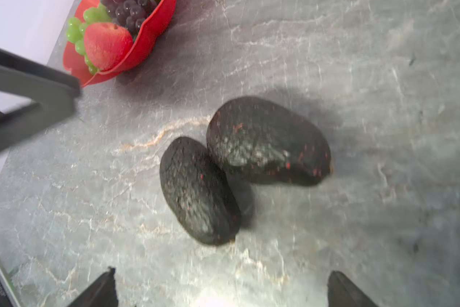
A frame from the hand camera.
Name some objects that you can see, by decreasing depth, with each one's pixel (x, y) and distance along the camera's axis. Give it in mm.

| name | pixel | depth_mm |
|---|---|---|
| red apple | [106, 44] | 283 |
| dark avocado | [199, 193] | 177 |
| dark avocado | [254, 139] | 156 |

